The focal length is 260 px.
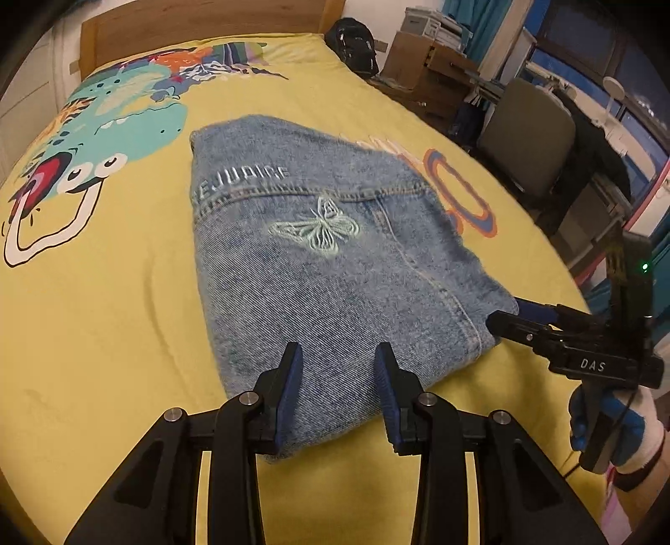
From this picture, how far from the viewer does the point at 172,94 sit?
1.460 ft

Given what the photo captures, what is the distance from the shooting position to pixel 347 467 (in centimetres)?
14.8

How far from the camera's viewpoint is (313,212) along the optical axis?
188 millimetres

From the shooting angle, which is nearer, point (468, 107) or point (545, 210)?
point (545, 210)

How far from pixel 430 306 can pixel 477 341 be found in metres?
0.045

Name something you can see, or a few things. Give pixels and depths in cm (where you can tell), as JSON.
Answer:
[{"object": "black backpack", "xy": [351, 42]}, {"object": "folded denim garment", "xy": [335, 260], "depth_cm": 16.4}, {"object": "yellow bedspread", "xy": [104, 335]}, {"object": "embroidered butterfly", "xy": [318, 228], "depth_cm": 17.8}, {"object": "chair", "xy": [527, 134], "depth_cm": 69.1}]

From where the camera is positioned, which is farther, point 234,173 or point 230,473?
point 234,173

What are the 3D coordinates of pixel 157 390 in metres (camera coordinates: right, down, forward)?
(-0.129, 0.078, 0.143)

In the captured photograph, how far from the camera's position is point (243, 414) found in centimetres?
6.6

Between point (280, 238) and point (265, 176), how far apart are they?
71 millimetres

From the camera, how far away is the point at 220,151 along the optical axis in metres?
0.208

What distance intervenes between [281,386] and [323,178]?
7.46 inches

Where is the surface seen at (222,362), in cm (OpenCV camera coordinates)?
(-6.0, 4.2, 12.3)

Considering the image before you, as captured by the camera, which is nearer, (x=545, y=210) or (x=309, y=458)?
(x=309, y=458)

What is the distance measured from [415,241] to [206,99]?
575mm

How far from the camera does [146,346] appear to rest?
0.154 meters

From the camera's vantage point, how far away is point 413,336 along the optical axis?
14.5cm

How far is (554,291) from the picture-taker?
32.6 cm
